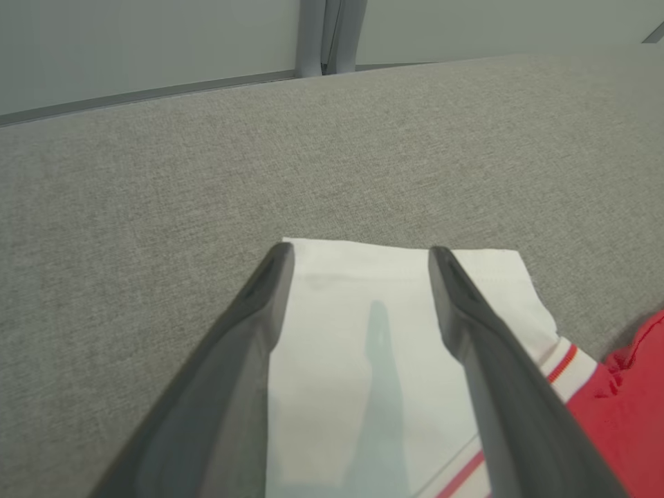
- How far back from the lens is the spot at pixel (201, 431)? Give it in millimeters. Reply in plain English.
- Roughly 58 millimetres from the viewpoint.
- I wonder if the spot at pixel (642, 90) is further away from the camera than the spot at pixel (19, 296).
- yes
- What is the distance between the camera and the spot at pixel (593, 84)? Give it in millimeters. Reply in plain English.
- 294 millimetres.
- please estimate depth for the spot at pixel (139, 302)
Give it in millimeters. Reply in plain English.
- It's roughly 142 millimetres from the lens.
